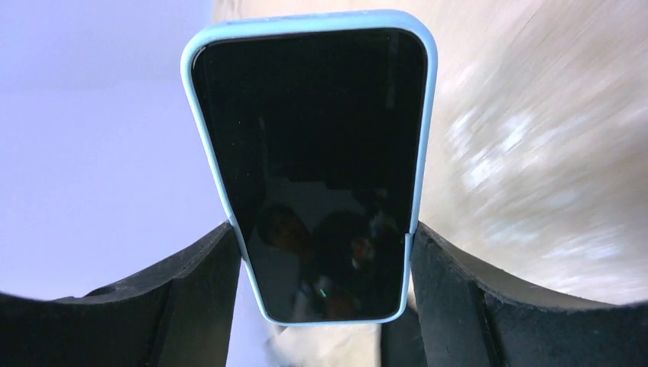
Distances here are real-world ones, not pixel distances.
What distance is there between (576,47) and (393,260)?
112 millimetres

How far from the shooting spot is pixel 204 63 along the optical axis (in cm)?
9.3

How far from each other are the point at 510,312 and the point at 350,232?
0.074 meters

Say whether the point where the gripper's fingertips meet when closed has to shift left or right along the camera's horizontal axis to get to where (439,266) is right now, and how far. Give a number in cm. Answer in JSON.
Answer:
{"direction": "right", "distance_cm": 3.6}

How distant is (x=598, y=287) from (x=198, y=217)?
2.732 ft

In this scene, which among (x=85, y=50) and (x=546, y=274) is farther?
(x=85, y=50)

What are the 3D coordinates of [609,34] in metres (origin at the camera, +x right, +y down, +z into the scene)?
(0.102, -0.056, 0.119)

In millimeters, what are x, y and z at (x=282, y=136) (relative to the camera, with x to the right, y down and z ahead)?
(-15, -17, 107)

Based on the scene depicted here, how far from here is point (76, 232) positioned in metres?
0.737

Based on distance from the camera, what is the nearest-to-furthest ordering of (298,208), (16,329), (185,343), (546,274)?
(16,329)
(185,343)
(298,208)
(546,274)

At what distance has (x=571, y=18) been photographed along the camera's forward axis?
12.9cm

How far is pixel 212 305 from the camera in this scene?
100mm

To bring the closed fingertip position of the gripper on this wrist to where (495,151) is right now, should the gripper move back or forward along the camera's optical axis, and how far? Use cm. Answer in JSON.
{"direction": "forward", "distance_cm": 2.4}

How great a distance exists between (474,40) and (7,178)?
0.946m

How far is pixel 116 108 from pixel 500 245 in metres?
0.918

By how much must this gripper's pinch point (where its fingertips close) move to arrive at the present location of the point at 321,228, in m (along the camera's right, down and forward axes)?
(-0.002, -0.010, -0.018)

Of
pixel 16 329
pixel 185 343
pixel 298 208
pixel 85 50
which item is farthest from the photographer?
pixel 85 50

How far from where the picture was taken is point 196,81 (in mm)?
95

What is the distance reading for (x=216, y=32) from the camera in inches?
3.55

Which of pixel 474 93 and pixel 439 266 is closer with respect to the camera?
pixel 439 266

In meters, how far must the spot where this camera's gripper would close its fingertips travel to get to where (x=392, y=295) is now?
0.037

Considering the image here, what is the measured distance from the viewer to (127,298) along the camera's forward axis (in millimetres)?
66

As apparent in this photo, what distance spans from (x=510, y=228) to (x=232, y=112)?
152 mm

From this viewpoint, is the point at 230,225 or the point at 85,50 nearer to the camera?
the point at 230,225

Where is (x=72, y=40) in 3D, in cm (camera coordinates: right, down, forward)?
(-48.8, -28.0, 61.9)

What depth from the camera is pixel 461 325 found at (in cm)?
8.6

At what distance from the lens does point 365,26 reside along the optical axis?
8.8 centimetres
